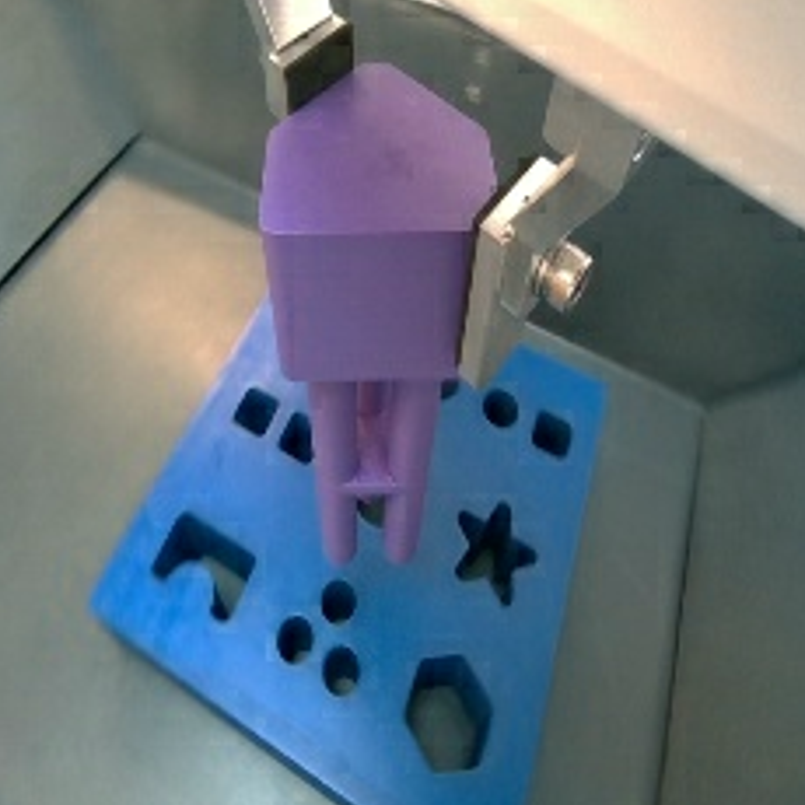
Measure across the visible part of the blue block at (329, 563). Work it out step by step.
Real size ≈ 23.5 cm
Edges: (132, 525), (561, 609)
Apparent size = sqrt((561 - 132)^2 + (609 - 525)^2) = 437 px
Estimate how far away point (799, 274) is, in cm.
32.2
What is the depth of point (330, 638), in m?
0.28
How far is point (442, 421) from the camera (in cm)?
33.6
